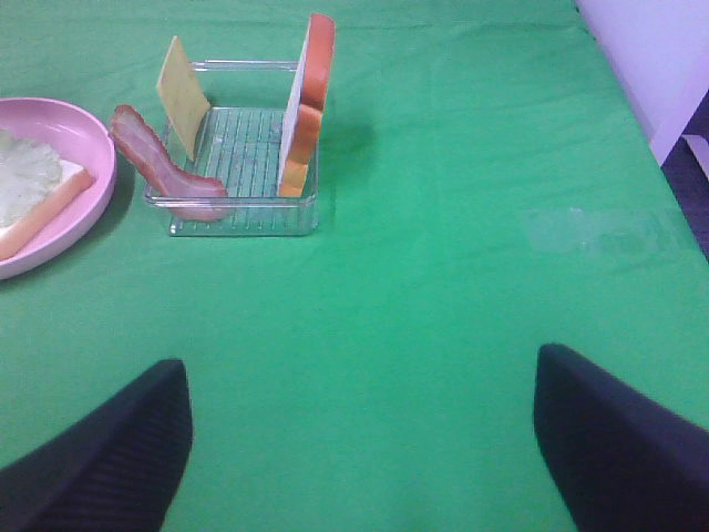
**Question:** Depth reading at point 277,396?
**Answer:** 375mm

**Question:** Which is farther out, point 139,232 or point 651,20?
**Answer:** point 651,20

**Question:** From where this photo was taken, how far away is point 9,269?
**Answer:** 414mm

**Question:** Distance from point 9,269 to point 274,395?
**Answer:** 221mm

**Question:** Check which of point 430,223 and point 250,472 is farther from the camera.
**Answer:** point 430,223

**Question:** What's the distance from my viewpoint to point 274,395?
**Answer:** 375mm

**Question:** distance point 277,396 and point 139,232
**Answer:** 191mm

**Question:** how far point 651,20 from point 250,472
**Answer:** 589mm

